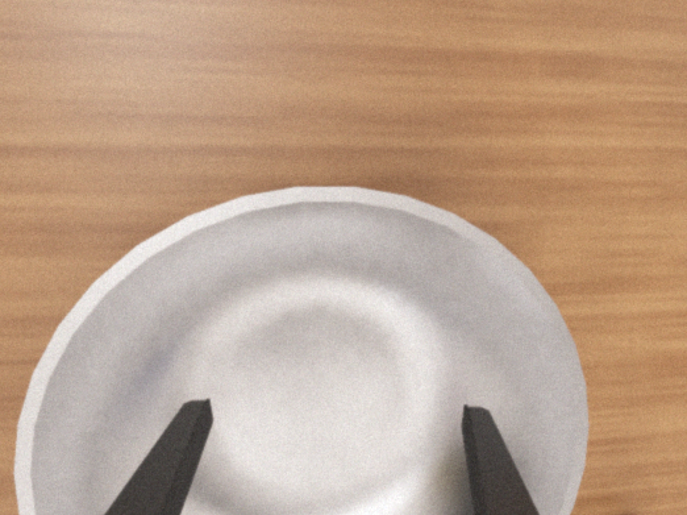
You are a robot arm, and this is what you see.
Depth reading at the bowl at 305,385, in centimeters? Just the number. 16.1
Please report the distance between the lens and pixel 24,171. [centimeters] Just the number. 14.4
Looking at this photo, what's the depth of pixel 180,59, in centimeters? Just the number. 14.2
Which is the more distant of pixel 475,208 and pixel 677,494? pixel 677,494
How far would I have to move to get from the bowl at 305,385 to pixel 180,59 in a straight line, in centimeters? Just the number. 9.1
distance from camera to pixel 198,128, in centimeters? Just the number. 14.6
